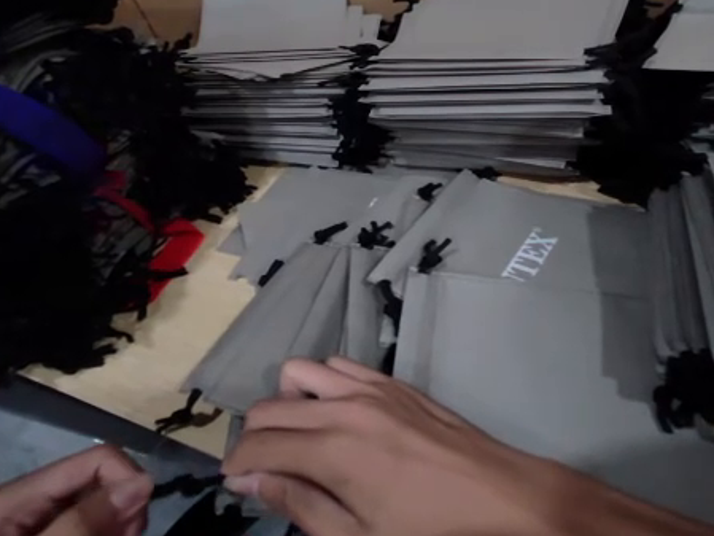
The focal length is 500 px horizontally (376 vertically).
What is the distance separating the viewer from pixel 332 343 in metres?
0.345

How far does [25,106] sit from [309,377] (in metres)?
0.267

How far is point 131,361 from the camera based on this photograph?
387mm

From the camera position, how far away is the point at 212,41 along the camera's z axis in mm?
507

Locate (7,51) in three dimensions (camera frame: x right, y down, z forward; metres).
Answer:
(-0.200, -0.163, 0.252)

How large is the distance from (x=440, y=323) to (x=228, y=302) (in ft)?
0.546

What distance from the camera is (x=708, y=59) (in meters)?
0.298

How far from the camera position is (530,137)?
37.8cm

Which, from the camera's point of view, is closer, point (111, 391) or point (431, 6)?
point (111, 391)

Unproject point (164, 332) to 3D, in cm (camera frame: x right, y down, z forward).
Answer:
(-14.5, 5.9, 39.6)

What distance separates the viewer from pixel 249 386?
1.066 feet

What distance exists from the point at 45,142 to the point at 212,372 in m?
0.218

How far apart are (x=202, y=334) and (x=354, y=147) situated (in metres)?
0.251

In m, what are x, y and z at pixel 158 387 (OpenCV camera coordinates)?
(-0.136, 0.102, 0.372)

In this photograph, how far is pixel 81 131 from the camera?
315mm

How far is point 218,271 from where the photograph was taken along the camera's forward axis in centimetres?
42.6

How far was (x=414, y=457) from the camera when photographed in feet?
0.809

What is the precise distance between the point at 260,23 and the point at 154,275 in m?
0.379

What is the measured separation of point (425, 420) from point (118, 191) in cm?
29.2
